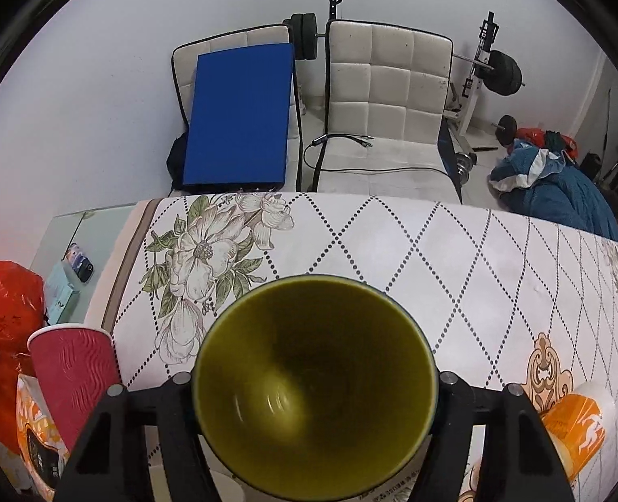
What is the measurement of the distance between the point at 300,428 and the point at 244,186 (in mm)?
613

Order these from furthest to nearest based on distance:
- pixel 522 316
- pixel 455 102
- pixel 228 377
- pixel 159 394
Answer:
pixel 455 102
pixel 522 316
pixel 228 377
pixel 159 394

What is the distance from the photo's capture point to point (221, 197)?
0.239 metres

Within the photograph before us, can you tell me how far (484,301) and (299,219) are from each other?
0.583ft

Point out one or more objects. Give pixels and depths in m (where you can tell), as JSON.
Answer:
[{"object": "red cup", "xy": [75, 372]}, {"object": "table", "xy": [473, 251], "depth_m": 0.192}, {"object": "red bag", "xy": [9, 303]}]

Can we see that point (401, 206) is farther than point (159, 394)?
Yes

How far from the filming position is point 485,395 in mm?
61

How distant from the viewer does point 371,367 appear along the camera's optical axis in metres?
0.099

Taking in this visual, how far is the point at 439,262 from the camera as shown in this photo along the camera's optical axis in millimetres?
189

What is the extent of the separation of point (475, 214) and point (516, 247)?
60 mm

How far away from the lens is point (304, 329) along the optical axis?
105 millimetres

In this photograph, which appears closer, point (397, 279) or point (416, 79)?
point (397, 279)

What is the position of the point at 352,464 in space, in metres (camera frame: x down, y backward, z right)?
(0.076, -0.063, 0.015)

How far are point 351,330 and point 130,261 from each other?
0.758ft

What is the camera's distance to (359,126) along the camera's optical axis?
29.24 inches

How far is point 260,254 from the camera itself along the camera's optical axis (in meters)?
0.202

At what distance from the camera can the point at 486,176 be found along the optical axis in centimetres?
126.7

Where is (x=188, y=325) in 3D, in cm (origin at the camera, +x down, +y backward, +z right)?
(5.8, -17.3, -9.5)
